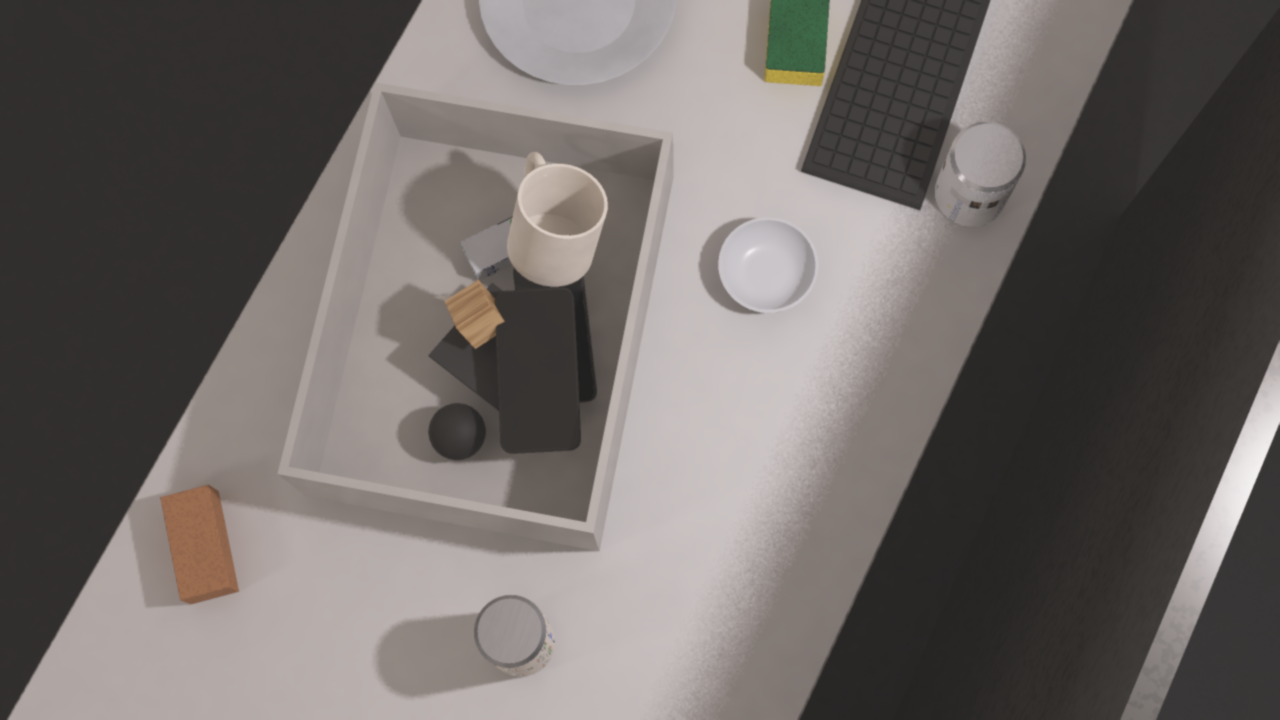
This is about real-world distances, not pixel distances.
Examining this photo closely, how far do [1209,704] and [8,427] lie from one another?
1.841 m

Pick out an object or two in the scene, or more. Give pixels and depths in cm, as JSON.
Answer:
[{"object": "box", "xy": [199, 544], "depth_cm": 161.6}, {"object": "can", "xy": [514, 635], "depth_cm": 150.4}]

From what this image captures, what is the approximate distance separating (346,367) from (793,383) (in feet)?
1.491

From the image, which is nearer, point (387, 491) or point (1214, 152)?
point (387, 491)

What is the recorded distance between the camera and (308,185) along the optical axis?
8.662 ft

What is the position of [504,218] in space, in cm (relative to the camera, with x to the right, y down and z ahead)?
(-14.1, -14.7, 173.0)

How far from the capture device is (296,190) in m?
2.639

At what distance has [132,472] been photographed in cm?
253.0

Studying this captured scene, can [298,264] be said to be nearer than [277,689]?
No

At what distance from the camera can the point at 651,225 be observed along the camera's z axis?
1.601 meters

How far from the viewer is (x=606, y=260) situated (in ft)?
5.630

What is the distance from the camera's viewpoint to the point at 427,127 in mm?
1715

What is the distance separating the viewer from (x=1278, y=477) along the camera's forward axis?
8.156 feet

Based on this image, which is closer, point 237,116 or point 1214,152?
point 1214,152

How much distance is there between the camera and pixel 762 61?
177.1cm

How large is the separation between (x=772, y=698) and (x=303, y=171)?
4.544ft

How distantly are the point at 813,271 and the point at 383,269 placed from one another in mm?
442

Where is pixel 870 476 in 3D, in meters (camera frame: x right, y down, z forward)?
(0.229, 0.116, 1.656)
